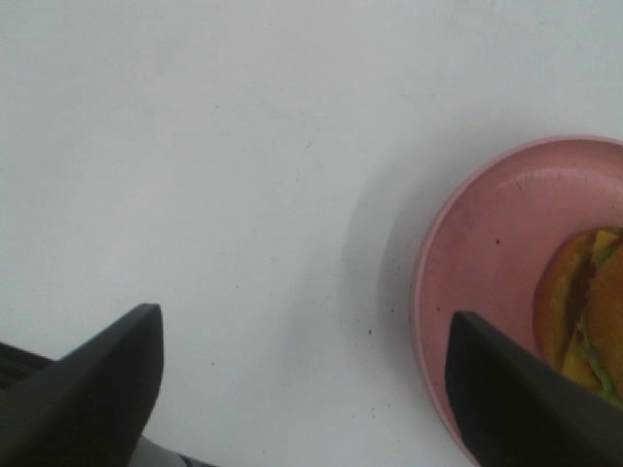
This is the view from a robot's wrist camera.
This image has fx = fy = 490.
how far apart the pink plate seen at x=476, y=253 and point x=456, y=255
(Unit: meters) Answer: roughly 0.013 m
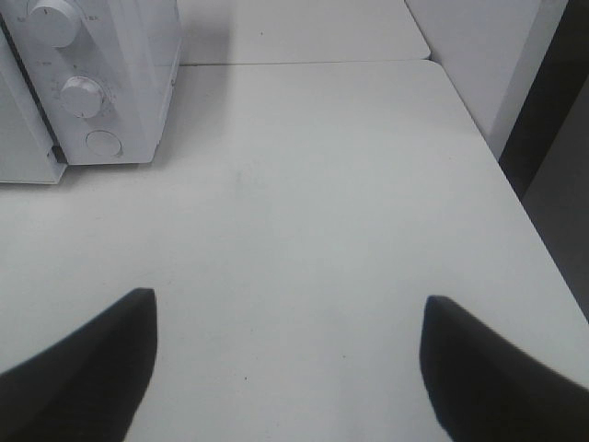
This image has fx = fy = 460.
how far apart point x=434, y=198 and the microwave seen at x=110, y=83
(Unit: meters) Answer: roughly 0.351 m
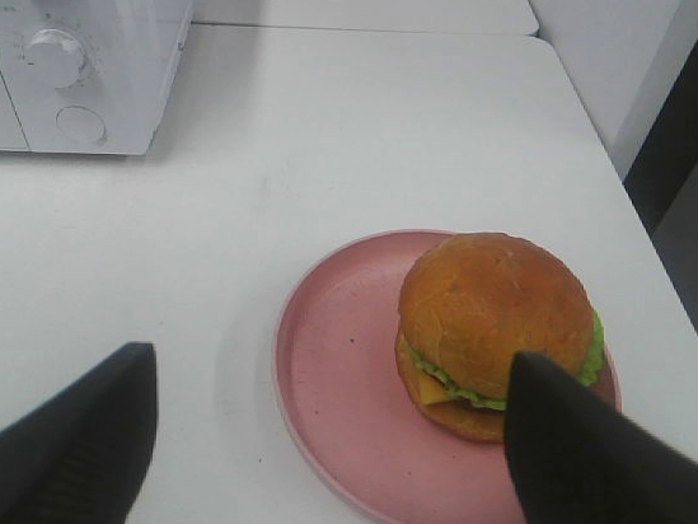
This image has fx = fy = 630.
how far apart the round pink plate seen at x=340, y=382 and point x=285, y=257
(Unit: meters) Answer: roughly 0.114 m
